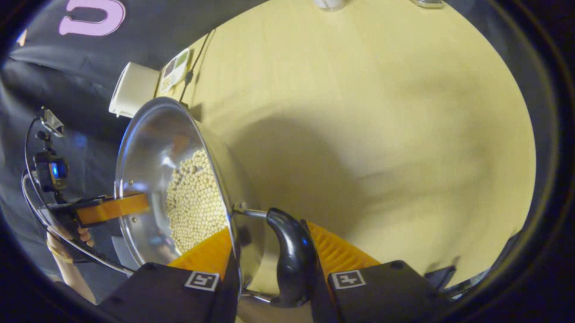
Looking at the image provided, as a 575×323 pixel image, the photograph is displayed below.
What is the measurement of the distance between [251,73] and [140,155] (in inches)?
8.10

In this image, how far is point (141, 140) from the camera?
0.202 m

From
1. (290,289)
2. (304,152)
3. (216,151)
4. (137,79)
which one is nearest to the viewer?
(290,289)

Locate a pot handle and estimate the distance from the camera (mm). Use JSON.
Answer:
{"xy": [295, 260], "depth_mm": 89}

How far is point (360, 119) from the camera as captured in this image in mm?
145

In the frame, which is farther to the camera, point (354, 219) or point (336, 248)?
point (354, 219)

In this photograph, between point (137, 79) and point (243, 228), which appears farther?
point (137, 79)

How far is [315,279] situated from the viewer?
0.241 ft

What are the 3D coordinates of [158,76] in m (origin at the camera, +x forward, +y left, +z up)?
(0.348, 0.322, 0.239)

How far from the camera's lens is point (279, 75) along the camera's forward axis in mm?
183

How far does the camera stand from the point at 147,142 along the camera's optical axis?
0.206 metres

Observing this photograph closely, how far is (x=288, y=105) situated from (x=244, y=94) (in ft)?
0.209

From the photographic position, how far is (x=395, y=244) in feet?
0.405

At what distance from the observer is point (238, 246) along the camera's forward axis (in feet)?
0.314

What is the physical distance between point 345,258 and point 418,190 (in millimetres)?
84

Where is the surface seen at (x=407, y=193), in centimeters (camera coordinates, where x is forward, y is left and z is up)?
(12.4, -9.3, -3.0)

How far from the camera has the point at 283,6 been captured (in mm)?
180

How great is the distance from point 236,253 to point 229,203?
33 millimetres
